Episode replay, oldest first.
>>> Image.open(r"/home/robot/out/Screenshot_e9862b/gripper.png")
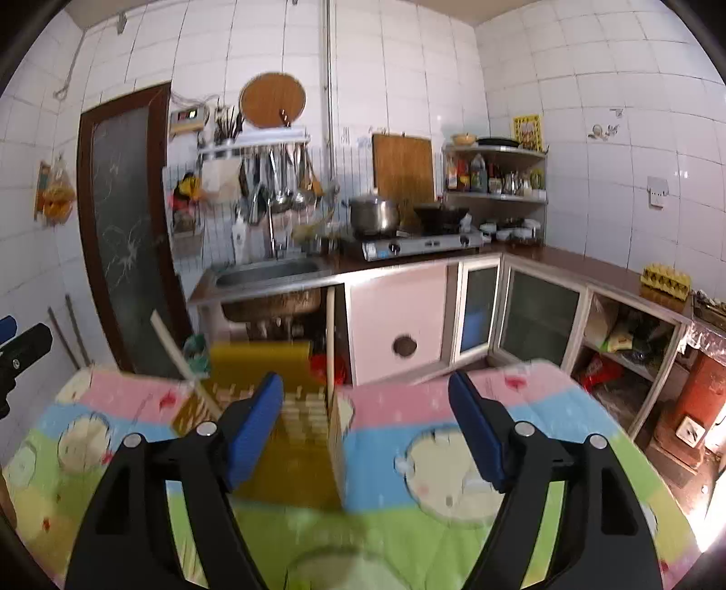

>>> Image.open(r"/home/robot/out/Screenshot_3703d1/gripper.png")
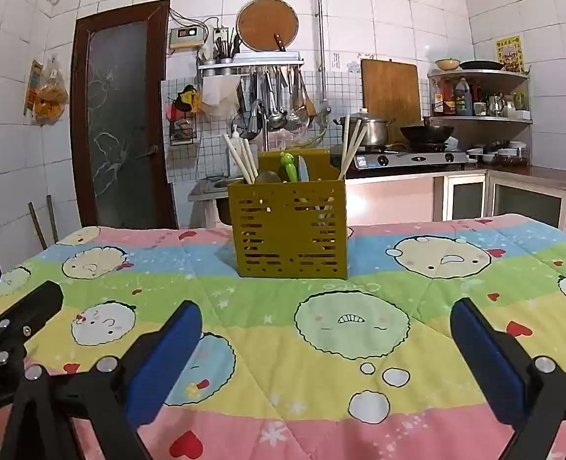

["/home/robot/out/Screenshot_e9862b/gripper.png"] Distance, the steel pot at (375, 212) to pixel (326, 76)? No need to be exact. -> The distance is about 95 centimetres.
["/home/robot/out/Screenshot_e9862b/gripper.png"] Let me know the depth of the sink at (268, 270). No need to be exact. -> About 122 centimetres from the camera.
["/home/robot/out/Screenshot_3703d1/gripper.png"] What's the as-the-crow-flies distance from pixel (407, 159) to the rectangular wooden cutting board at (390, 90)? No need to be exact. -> 69 centimetres or so.
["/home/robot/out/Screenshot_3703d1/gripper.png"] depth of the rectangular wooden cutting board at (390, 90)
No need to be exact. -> That's 174 centimetres.
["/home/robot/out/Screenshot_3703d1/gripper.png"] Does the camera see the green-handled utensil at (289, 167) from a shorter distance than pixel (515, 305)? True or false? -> false
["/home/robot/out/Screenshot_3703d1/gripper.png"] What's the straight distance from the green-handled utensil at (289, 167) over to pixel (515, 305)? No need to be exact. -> 34 centimetres or so.
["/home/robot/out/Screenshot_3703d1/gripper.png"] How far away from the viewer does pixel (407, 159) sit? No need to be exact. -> Somewhere near 136 centimetres.
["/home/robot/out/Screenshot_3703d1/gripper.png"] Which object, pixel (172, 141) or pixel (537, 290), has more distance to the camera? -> Pixel (172, 141), it's more distant.
